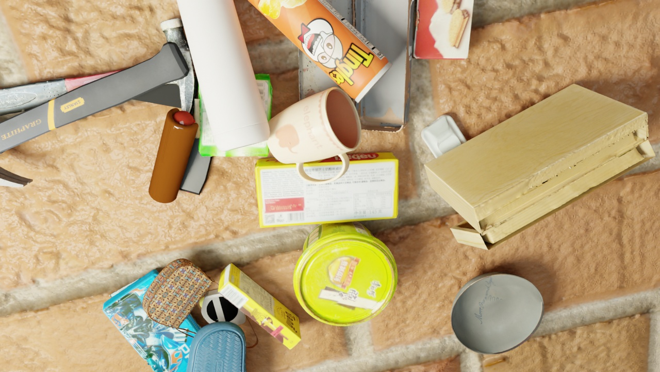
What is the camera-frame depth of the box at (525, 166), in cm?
63.5
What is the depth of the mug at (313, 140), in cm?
60.5
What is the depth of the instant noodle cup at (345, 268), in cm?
69.2
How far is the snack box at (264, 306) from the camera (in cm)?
72.2
